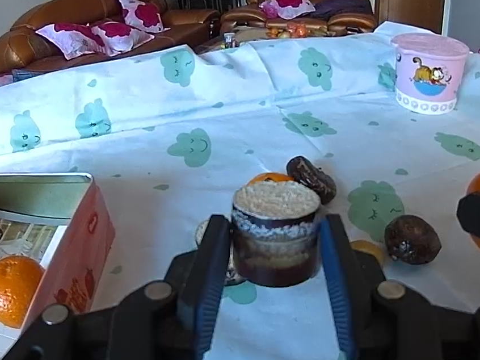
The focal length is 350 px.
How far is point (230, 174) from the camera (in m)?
0.297
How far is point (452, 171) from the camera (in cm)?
29.3
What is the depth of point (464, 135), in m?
0.356
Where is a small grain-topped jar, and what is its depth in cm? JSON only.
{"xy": [273, 216], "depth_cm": 11.4}
